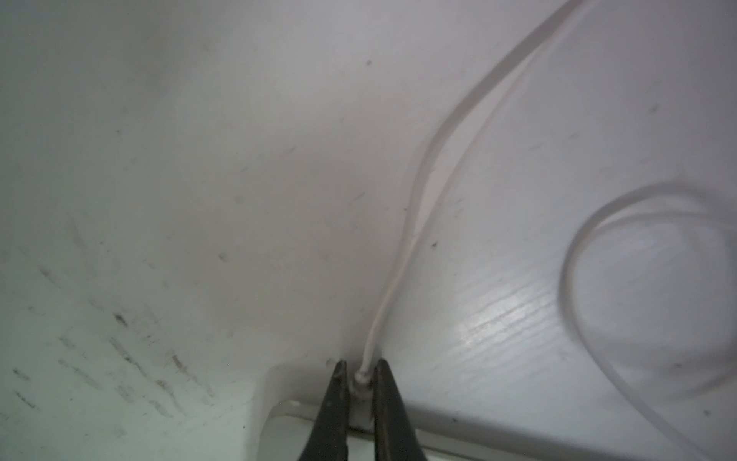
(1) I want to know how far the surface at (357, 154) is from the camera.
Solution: 3.1 inches.
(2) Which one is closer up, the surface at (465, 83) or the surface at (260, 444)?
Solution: The surface at (465, 83).
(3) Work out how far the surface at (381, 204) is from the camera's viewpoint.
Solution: 3.2 inches.
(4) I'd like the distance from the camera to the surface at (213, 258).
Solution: 3.6 inches.
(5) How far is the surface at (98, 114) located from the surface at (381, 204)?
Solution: 3.8 inches.
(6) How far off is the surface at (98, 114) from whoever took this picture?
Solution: 3.3 inches.
